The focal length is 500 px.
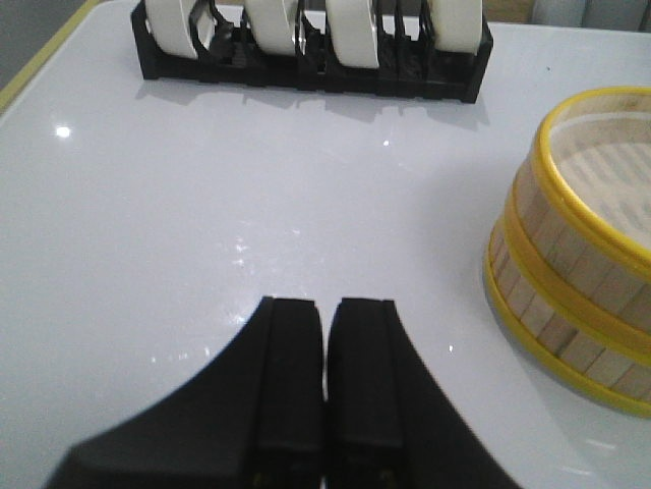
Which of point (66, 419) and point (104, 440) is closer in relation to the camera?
point (104, 440)

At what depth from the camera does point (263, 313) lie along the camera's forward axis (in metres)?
0.106

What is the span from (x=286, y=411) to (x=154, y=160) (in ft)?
1.494

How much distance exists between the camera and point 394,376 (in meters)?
0.088

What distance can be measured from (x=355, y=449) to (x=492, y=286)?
34.5 centimetres

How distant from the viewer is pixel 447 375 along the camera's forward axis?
35.3 centimetres

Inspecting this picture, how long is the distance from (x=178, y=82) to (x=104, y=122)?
0.349 ft

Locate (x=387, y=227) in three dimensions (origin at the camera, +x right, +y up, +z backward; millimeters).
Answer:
(55, -5, -449)

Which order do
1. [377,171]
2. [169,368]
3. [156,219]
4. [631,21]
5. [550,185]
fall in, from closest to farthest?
[550,185], [169,368], [156,219], [377,171], [631,21]

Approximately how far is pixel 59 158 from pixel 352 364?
1.593 ft

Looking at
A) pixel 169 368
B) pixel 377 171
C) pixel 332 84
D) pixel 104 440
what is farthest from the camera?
pixel 332 84

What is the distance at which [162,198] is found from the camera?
459 mm

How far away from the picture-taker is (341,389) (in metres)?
0.085

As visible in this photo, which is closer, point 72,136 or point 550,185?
point 550,185

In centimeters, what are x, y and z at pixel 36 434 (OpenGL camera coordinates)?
(-17.9, -13.1, -30.9)

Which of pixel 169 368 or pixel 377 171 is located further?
pixel 377 171

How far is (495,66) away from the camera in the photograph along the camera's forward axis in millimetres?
665

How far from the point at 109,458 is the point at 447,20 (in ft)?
1.886

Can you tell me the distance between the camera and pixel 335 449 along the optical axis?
7.4cm

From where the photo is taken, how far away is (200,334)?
1.193ft

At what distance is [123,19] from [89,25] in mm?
46

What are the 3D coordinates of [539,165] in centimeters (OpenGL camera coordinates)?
(13.9, 3.7, -32.6)

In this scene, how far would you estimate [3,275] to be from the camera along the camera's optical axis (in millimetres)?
390
